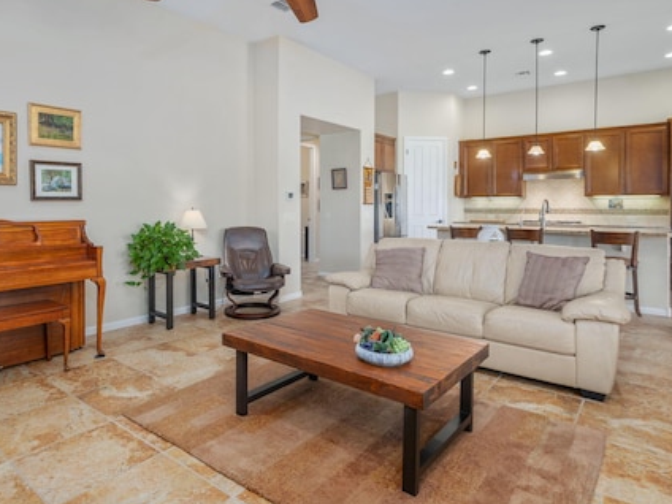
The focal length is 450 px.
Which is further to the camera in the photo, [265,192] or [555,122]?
[555,122]

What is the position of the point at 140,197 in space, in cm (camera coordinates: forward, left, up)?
(421, 195, 55)

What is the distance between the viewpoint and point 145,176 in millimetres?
4233

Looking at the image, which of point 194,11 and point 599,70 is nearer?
point 194,11

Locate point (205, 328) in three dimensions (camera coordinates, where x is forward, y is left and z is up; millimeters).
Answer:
(4304, 1292, -739)

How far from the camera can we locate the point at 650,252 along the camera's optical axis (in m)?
5.11

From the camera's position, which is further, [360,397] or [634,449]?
[360,397]

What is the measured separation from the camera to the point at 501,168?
783 centimetres

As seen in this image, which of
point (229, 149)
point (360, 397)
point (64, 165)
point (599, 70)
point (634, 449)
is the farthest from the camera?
point (599, 70)

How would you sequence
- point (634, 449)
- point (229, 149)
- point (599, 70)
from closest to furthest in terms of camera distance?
point (634, 449) < point (229, 149) < point (599, 70)

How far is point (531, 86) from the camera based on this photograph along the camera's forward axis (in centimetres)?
756

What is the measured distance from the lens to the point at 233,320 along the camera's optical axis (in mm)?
4613

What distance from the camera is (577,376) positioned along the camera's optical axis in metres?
3.05

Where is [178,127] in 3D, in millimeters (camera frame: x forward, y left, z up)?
(4487, 1678, 1322)

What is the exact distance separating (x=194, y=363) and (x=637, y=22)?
569 centimetres

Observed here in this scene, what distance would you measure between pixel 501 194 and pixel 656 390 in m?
5.10

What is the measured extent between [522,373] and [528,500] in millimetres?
1360

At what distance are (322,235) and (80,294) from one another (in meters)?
4.32

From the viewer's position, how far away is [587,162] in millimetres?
7154

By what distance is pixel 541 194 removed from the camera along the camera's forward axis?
7.86m

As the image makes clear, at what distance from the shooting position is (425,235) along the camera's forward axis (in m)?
7.88

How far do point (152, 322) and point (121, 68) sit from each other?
249cm

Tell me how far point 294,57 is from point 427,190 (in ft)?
11.9
